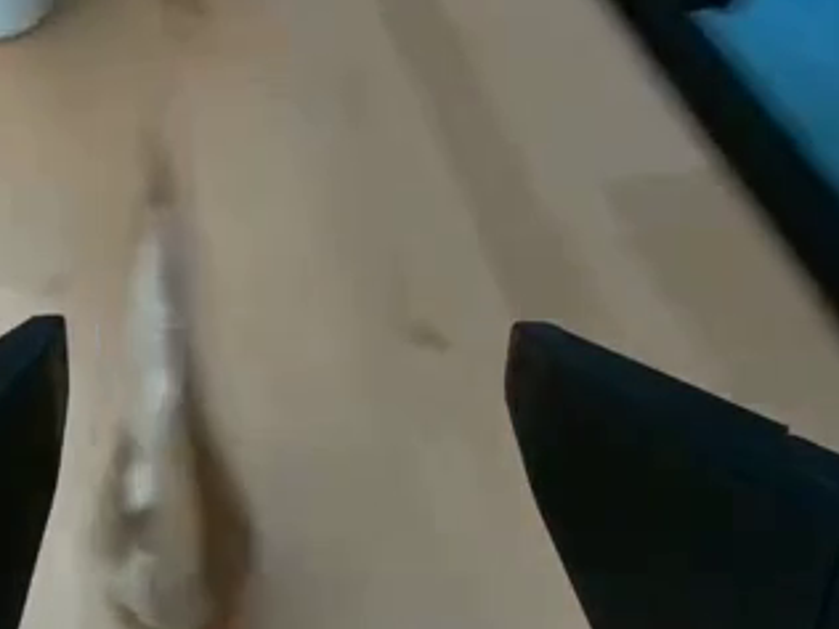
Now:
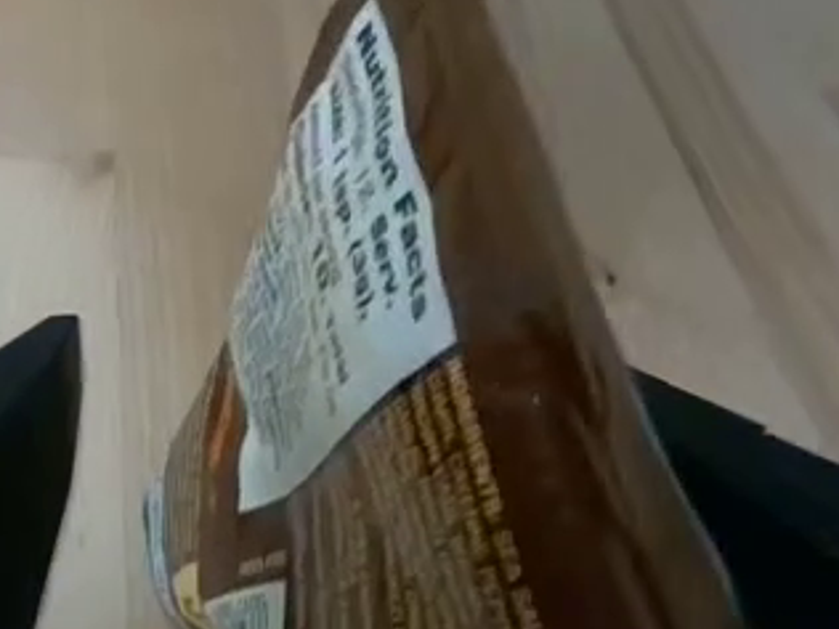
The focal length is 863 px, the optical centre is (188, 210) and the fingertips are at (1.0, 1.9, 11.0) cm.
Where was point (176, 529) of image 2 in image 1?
[104, 547]
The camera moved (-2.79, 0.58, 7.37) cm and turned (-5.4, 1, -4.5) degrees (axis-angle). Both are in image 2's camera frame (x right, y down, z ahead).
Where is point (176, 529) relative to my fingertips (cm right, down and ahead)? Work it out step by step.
Match in image 1: (104, 547)
Lens distortion: small
Without the rotation = (104, 547) rotated by (5.4, -1, 4.5) degrees = (69, 449)
Parallax in x = 69 - 176 = -107 px
Pixels from centre = 69 - 188 = -119 px
Depth = (focal length * move right - pixels from centre * move ahead) / parallax = (863 * (-2.79) - (-119) * 7.37) / (-107) = (-2407.77 - (-877.03)) / (-107) = -1530.74 / (-107) = 14.3 cm
Right of the camera = (x - centre x) * depth / focal length = (176 - 188) * 14.3 / 863 = -0.2 cm
Down from the camera = (y - centre y) * depth / focal length = (529 - 210) * 14.3 / 863 = 5.3 cm
From the fingertips = (right, down, depth) - fingertips = (-0.2, 5.3, 14.3) - (1.0, 1.9, 11.0) = (-1.2, 3.4, 3.3) cm
Between the fingers? no
